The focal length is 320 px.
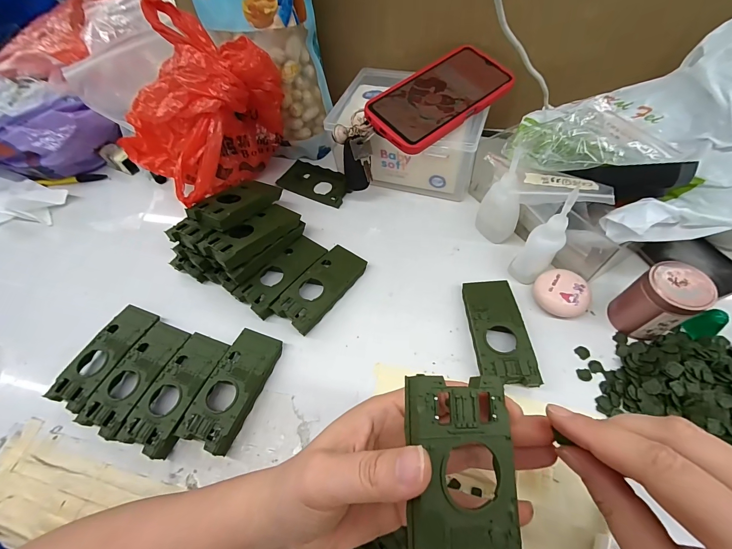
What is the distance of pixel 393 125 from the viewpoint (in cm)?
33.5

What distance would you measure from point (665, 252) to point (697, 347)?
0.351 ft

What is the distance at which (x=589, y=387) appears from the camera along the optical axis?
278mm

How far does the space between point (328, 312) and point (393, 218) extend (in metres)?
0.148

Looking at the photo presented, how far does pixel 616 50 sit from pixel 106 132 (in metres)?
0.708

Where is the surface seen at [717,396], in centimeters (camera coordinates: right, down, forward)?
(27.6, 9.5, 25.4)

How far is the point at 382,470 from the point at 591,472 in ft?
0.325

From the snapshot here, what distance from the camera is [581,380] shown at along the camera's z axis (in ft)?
0.925

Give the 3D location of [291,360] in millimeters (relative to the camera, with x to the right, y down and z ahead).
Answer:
(-73, 85, 318)

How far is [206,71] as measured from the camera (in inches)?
11.98

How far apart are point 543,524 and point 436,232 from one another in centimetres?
28.1

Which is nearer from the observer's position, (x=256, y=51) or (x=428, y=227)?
(x=256, y=51)

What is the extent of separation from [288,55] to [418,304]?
0.321m

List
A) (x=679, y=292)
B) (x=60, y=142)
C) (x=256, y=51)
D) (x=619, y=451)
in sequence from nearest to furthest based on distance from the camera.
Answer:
1. (x=619, y=451)
2. (x=679, y=292)
3. (x=256, y=51)
4. (x=60, y=142)

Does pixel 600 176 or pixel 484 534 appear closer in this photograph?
pixel 484 534

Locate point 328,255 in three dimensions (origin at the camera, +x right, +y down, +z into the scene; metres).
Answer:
(-0.043, -0.022, 0.368)

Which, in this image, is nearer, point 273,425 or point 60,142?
point 273,425

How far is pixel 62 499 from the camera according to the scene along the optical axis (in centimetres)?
26.5

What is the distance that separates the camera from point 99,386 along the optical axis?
0.988 feet

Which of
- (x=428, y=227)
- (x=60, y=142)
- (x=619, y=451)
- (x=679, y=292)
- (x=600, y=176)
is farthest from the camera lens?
(x=60, y=142)

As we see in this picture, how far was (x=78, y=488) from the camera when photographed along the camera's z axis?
0.270 meters

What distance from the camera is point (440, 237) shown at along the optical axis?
0.383 m

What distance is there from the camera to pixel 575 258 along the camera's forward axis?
0.316 meters
